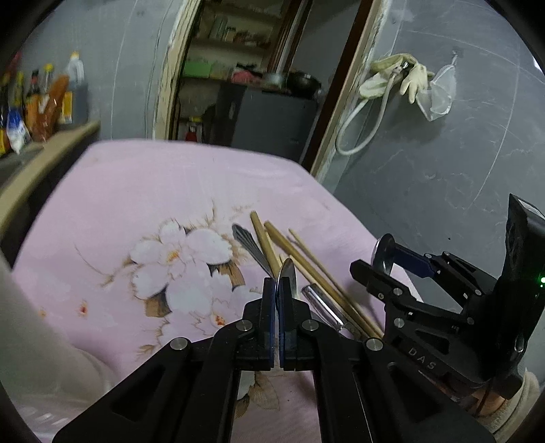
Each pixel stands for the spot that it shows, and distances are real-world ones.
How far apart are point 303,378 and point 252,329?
8.9 centimetres

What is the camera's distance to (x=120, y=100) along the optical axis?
425 millimetres

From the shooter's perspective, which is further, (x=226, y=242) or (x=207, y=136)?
(x=207, y=136)

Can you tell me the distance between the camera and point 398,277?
233mm

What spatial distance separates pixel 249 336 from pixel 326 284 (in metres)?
0.136

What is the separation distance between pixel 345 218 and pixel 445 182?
532 mm

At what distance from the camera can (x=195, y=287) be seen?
156 mm

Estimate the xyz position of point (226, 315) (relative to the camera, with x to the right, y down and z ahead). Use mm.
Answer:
(-36, 65, 147)

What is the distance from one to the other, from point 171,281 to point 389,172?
0.846 metres

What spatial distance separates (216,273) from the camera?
175mm

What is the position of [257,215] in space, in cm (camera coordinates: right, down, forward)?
(-2.0, -1.8, 25.4)

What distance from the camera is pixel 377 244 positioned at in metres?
0.152

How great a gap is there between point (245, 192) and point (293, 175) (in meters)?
0.140

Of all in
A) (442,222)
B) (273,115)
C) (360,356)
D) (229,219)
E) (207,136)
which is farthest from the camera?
(207,136)

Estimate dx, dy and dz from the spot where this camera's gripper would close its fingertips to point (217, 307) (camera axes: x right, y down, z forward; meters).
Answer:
(-0.043, 0.025, 0.019)

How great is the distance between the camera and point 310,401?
0.357 ft

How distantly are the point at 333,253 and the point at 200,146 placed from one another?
31.0 centimetres

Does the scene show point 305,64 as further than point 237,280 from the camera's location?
Yes

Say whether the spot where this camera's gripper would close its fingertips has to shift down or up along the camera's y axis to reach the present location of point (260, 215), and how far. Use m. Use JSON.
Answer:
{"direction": "up", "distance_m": 0.053}

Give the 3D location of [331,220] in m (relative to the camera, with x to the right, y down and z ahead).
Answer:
(0.084, -0.014, 0.295)

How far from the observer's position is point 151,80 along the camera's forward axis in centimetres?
43.8

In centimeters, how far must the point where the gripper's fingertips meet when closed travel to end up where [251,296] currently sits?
4.9

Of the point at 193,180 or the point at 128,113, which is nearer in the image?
the point at 193,180

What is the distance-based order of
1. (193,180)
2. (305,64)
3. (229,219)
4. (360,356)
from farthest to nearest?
1. (305,64)
2. (193,180)
3. (229,219)
4. (360,356)

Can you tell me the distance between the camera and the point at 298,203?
31.1 centimetres

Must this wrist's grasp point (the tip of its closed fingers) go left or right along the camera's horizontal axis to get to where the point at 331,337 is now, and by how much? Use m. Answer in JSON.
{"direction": "right", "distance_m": 0.022}

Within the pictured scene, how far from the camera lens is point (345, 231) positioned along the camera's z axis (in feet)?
0.930
